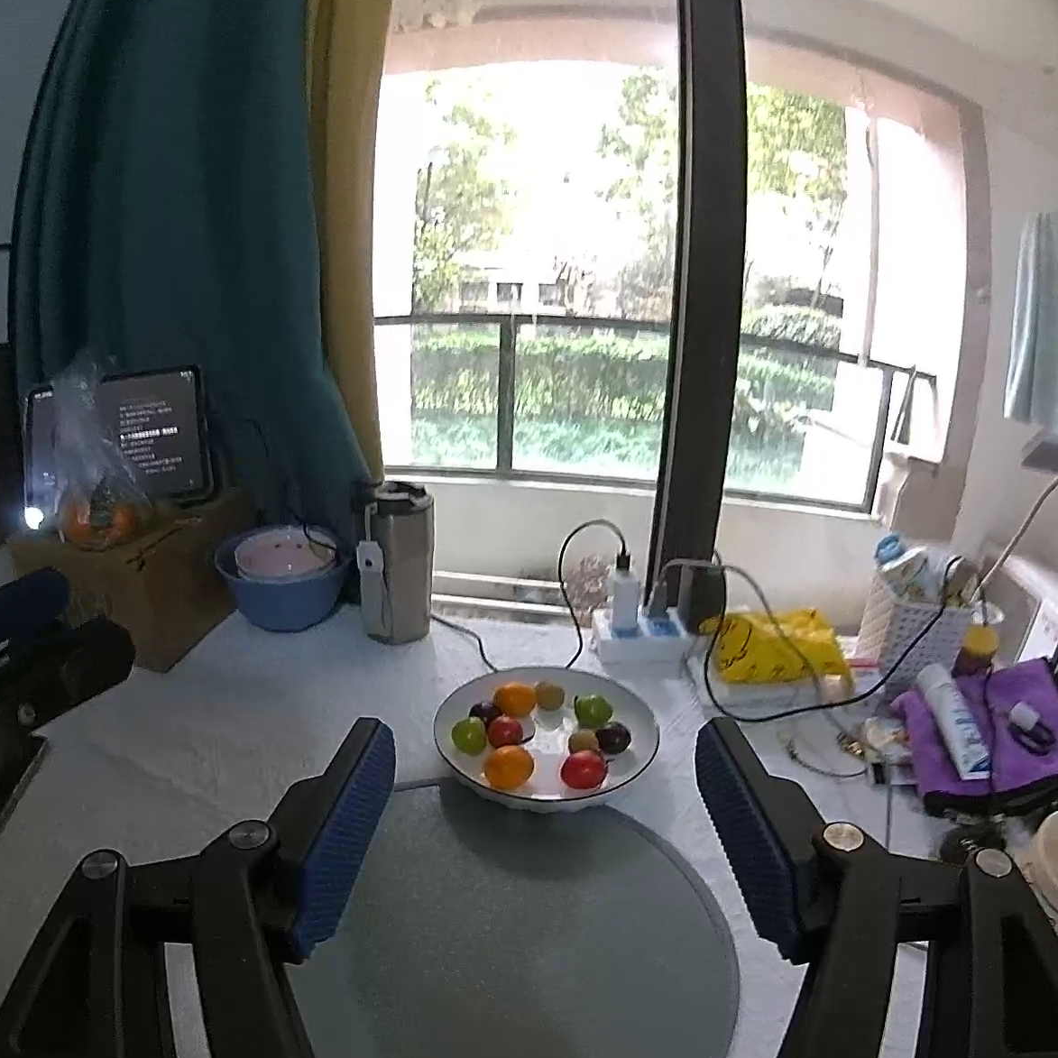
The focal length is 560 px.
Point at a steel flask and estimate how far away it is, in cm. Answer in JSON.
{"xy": [398, 562], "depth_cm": 54.3}
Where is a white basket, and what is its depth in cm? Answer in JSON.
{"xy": [924, 621], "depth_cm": 44.3}
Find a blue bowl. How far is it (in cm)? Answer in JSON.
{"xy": [283, 584], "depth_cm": 52.7}
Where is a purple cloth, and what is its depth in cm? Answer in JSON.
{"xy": [996, 729], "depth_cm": 36.1}
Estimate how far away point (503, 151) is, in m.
1.50
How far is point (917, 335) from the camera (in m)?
1.65
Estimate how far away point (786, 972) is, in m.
0.25
